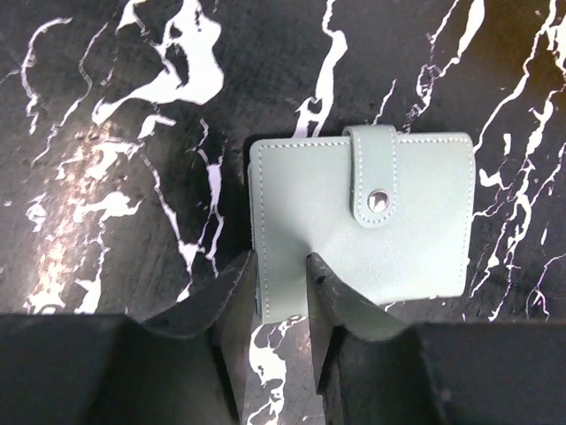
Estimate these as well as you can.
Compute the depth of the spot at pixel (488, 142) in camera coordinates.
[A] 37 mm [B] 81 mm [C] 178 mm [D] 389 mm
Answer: C
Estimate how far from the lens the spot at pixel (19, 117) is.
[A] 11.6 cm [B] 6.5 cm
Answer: A
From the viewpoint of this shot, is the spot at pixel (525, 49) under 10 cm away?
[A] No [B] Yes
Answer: A
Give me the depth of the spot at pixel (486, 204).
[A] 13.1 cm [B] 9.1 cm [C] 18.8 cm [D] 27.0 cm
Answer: C
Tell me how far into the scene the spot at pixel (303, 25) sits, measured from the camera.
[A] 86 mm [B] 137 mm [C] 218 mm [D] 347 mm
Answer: B
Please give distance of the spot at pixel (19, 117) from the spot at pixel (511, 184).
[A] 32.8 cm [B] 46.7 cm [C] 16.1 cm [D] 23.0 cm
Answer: D
